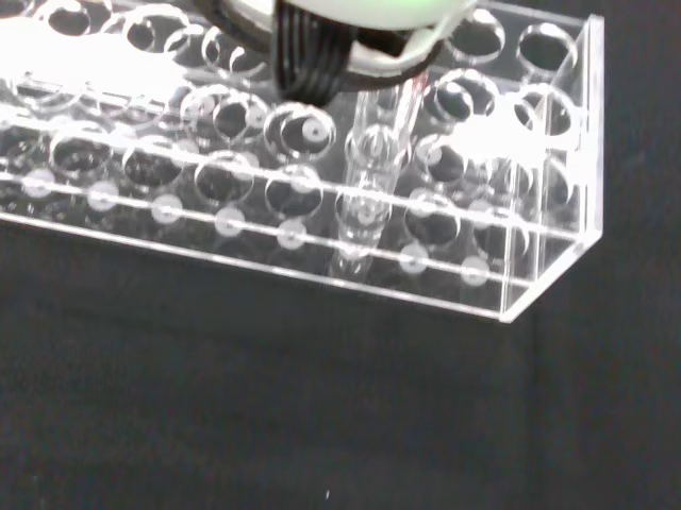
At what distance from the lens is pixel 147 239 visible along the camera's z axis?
24.4 centimetres

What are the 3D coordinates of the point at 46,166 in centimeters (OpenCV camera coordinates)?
(-10.8, -3.3, 23.8)

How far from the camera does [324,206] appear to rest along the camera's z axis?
0.231 metres

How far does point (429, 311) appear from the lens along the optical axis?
0.809ft

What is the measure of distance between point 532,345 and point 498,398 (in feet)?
0.084

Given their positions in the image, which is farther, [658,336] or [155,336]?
[658,336]

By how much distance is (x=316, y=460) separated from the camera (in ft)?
0.720

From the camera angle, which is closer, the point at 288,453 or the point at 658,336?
the point at 288,453

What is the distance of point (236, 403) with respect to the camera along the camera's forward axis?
0.224 meters

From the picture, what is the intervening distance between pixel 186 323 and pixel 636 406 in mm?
167

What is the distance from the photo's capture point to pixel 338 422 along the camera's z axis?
22.6 cm

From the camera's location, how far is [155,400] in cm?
22.1

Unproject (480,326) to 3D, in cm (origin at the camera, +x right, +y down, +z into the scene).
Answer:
(5.2, 2.7, 24.7)

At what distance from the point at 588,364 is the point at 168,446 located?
154 millimetres

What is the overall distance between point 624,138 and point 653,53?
0.057 meters

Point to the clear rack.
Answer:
(319,181)

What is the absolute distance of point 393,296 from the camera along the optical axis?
0.248m
